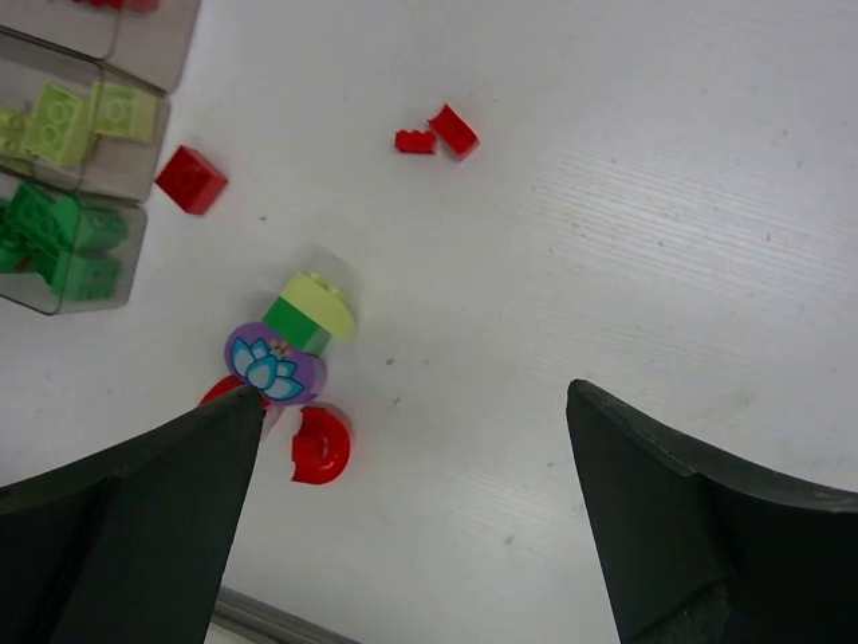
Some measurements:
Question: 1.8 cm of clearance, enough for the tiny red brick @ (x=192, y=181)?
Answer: no

